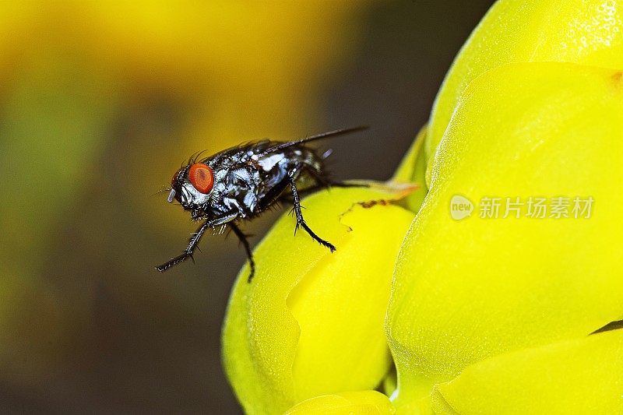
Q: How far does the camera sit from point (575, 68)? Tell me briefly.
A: Measured from the camera, point (575, 68) is 3 cm away.
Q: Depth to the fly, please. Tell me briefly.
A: Seen from the camera, the fly lies at a depth of 5 cm.
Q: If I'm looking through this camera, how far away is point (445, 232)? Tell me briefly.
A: Seen from the camera, point (445, 232) lies at a depth of 3 cm.
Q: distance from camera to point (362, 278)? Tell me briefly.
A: Point (362, 278) sits 4 cm from the camera.
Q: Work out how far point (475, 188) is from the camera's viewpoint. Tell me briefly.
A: Relative to the camera, point (475, 188) sits at a depth of 3 cm.
